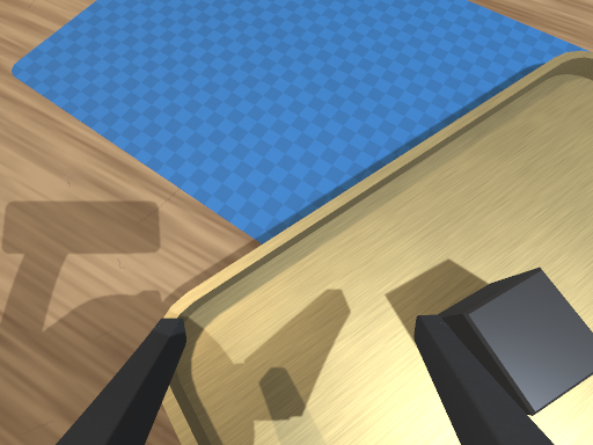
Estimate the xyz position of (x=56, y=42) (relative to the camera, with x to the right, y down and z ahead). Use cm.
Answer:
(-15.5, -11.6, 20.9)

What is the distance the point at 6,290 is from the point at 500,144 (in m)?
0.259

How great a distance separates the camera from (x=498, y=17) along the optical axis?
0.701ft

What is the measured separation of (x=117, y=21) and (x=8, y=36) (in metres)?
0.070

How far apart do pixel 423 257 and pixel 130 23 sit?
233 mm

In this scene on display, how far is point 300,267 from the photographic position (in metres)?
0.153

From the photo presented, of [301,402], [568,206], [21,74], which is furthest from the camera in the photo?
[21,74]

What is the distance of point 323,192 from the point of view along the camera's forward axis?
0.556 feet

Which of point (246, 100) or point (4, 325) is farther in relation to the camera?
point (246, 100)

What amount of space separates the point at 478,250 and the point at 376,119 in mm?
89

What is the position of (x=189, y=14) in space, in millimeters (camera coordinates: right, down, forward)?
(-72, -139, 217)

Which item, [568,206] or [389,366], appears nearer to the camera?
[389,366]

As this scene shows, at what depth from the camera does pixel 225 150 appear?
0.179 m

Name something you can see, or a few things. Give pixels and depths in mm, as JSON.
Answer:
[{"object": "tray", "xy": [387, 263], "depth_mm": 153}, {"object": "cube", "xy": [525, 337], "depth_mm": 108}]

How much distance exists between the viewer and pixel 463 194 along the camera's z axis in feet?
0.543

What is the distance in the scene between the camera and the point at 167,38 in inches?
8.24

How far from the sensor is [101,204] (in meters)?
0.169

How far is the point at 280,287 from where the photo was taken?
0.490 feet
